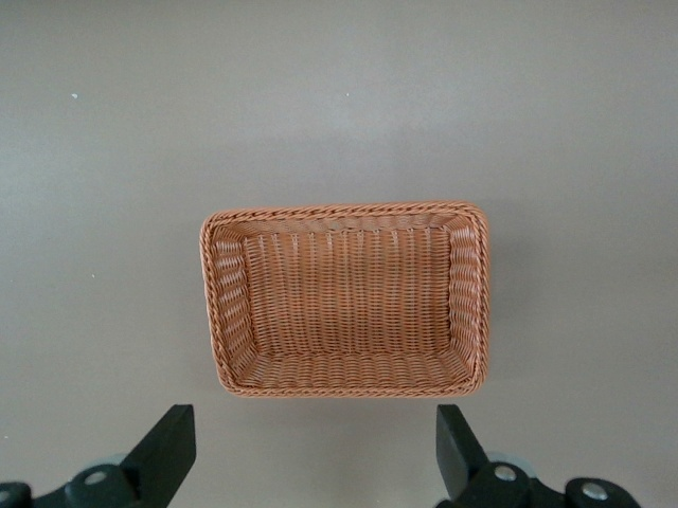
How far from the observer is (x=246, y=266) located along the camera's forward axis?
556 millimetres

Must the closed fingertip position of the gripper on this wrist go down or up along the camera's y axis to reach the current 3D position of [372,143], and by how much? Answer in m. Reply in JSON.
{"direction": "up", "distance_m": 0.207}

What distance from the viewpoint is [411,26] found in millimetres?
487

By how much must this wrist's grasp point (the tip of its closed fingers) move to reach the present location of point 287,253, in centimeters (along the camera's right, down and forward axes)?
(-6.3, -6.9, 38.5)

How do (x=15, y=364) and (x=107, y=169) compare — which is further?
(x=15, y=364)

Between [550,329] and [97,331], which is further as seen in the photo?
[97,331]

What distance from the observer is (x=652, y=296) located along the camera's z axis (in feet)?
1.72

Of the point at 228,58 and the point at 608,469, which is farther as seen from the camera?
the point at 608,469

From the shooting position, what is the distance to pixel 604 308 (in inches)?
20.89

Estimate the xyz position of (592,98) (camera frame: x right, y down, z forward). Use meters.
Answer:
(0.300, -0.191, 0.487)

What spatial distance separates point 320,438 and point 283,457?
6.5 centimetres

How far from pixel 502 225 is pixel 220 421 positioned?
48.2cm

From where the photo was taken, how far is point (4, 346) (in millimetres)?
606

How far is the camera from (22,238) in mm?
573

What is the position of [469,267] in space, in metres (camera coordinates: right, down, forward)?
(0.154, 0.010, 0.496)

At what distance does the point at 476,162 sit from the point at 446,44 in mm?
144

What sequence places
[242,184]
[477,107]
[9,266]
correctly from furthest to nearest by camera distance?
[9,266]
[242,184]
[477,107]

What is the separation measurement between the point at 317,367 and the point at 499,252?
0.28m

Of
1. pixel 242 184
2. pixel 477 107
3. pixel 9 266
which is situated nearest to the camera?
pixel 477 107

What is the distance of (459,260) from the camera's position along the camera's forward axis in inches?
20.38

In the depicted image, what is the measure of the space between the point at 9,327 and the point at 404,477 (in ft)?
2.04

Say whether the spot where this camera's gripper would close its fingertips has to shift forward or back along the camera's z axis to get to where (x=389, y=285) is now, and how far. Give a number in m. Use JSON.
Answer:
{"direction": "forward", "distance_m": 0.382}

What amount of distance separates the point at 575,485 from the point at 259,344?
1.681 feet

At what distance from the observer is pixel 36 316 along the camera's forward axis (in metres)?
0.59

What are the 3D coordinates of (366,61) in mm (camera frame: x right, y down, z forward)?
(29, -240, 499)

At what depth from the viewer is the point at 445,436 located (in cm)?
13.5

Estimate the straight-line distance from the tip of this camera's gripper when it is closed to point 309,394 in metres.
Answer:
0.38
